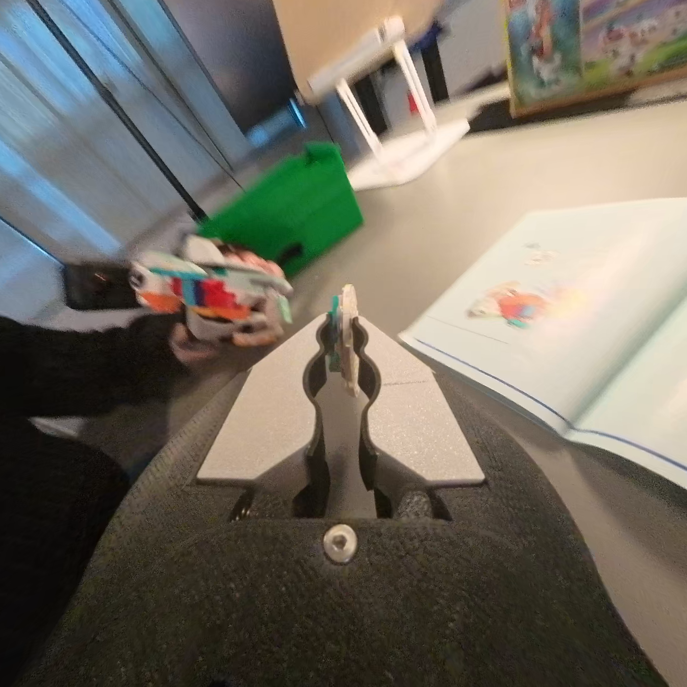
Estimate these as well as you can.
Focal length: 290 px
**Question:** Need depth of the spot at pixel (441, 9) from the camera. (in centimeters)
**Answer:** I'd estimate 245.6 centimeters.

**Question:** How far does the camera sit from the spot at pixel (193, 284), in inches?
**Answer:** 6.7 inches, roughly.

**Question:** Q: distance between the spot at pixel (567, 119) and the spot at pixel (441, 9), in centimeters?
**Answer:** The distance is about 339.5 centimeters.

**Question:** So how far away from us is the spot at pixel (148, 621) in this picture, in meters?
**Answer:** Estimated at 0.042 meters.

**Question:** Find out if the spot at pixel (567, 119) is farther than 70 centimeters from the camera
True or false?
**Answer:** false

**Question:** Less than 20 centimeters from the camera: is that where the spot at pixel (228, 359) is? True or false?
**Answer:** false

